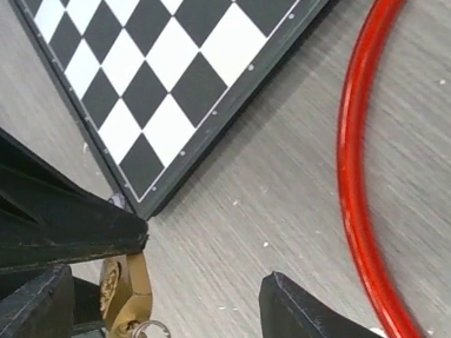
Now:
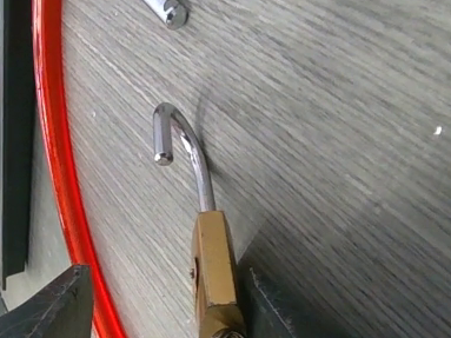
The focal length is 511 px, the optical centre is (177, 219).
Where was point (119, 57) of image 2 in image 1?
out of view
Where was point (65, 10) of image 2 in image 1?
out of view
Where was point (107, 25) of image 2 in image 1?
out of view
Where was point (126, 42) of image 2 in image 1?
out of view
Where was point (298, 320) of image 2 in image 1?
on the gripper
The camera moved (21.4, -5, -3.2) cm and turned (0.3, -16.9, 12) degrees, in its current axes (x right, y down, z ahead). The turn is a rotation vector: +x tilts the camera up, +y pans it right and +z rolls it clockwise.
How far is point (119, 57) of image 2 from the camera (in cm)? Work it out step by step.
Match in image 1: out of view, so can't triangulate
Estimated depth ≈ 19.8 cm
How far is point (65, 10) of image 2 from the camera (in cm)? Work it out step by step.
Match in image 1: out of view, so can't triangulate
Estimated depth ≈ 23.7 cm
